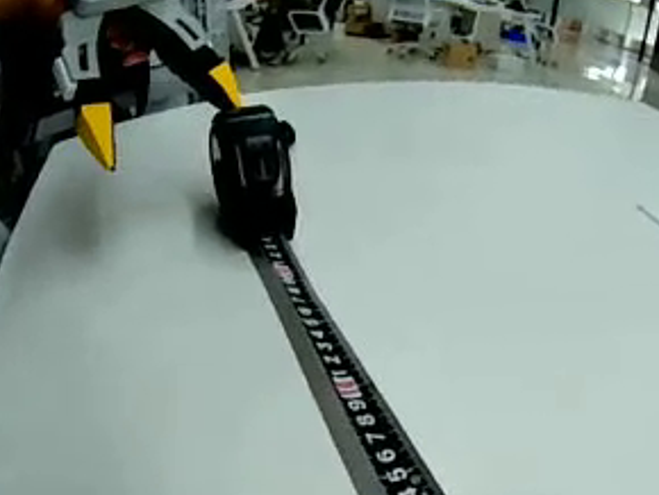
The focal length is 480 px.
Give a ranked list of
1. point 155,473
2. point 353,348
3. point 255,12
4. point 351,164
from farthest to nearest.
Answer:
point 255,12
point 351,164
point 353,348
point 155,473

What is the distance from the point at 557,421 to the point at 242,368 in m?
0.16

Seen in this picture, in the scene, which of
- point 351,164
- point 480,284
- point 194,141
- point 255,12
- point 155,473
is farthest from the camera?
point 255,12

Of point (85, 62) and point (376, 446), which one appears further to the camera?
point (85, 62)

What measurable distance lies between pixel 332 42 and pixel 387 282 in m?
4.61

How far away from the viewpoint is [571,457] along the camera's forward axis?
7.21 inches

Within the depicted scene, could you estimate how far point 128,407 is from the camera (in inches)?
8.27

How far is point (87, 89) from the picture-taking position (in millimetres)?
312

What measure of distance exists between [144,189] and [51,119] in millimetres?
816

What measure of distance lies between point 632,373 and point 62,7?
46.3 cm

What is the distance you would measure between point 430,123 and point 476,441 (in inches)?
16.68

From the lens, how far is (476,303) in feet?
0.89

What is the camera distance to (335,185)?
0.40 meters

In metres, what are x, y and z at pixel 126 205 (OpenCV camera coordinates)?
(-0.175, -0.044, 0.394)

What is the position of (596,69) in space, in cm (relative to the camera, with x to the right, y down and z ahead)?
(264.0, -202.4, 421.9)

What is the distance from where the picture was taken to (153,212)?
0.38 m

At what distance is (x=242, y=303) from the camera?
0.27 meters

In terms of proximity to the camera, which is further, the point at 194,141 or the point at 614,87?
the point at 614,87

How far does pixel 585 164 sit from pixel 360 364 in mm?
406

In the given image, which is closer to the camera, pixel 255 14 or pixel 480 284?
pixel 480 284

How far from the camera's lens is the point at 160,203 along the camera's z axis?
391 millimetres

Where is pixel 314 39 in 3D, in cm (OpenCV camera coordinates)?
(-15.0, -191.3, 409.7)

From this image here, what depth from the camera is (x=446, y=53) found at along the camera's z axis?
4023 mm
